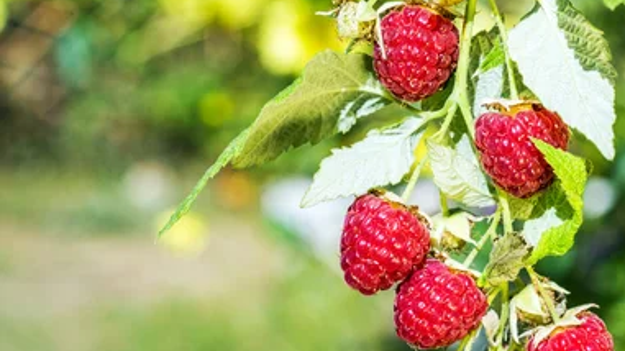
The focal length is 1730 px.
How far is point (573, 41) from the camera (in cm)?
37.6
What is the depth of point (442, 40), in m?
0.372
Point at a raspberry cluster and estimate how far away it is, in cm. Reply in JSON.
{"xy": [448, 282], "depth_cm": 37.9}
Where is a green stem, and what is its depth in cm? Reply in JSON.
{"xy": [504, 43], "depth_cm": 38.2}
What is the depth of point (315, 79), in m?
0.375
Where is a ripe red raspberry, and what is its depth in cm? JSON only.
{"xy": [381, 243], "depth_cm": 38.4}
